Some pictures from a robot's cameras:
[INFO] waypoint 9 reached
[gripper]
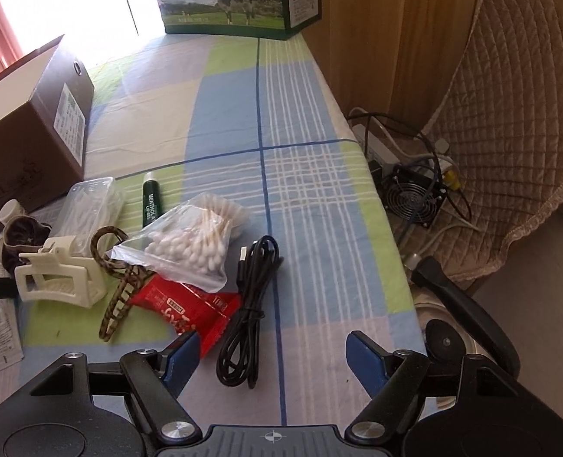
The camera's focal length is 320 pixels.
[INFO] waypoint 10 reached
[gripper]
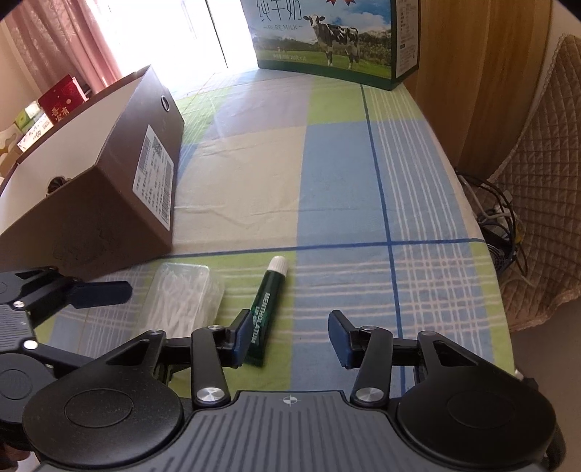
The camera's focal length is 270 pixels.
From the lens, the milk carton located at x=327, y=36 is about 311 millimetres away.
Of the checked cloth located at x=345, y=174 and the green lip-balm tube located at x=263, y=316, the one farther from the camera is the checked cloth.
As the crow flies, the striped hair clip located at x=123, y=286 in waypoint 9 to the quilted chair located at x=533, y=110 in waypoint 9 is 670 millimetres.
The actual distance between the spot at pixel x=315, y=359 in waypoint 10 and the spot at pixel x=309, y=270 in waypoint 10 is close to 71 millimetres.
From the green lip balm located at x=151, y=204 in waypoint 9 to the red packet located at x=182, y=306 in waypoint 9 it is 116 millimetres.
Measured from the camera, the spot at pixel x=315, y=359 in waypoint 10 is 177 millimetres away.
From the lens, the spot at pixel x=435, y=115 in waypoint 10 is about 555 millimetres away.
